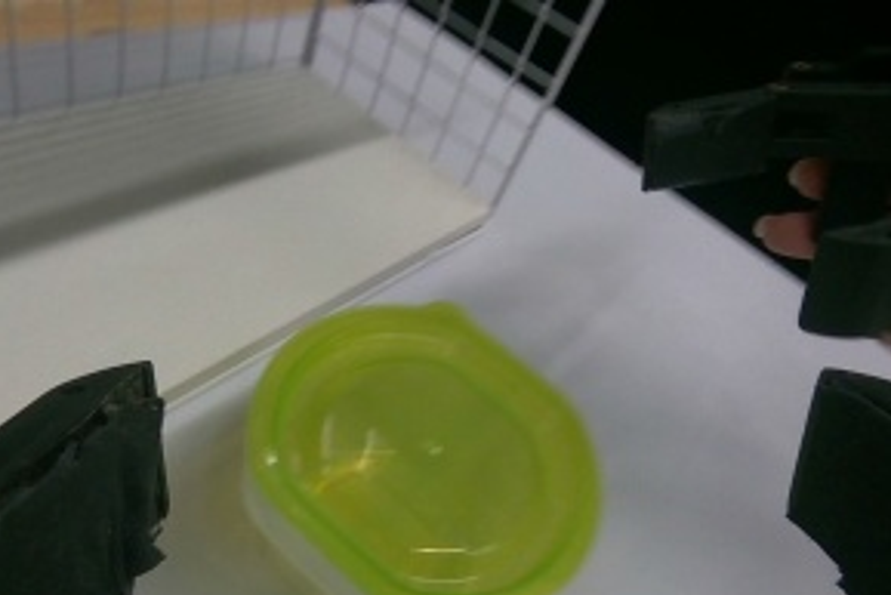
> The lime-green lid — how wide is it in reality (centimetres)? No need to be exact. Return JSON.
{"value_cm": 10}
